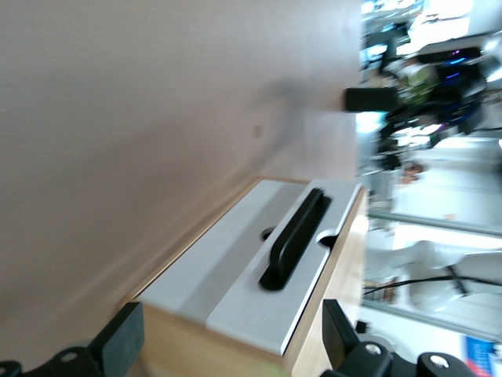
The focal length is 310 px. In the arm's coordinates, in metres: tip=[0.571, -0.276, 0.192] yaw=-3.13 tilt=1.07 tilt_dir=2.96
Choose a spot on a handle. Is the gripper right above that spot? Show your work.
Handle: at (294, 236)
Spot straight below the gripper: (42, 240)
Offset right in the image ~ 0.202 m
Offset up in the image ~ -0.043 m
Image right, in the arm's axes = (cos(yaw), sin(yaw)) = (cos(-3.13), sin(-3.13)) = (-1.000, -0.012)
Image up, in the arm's axes = (-sin(yaw), cos(yaw)) = (0.012, -1.000)
Move = offset right * image right + offset up * image up = 0.202 * (-1.000, -0.012) + (-0.043) * (0.012, -1.000) = (-0.203, 0.041) m
Target = tip + move = (0.571, -0.276) + (-0.203, 0.041) = (0.368, -0.235) m
Length of the move = sqrt((-0.203)**2 + 0.041**2) = 0.207 m
Lined up (within 0.02 m)? 0.207 >= 0.02, so no
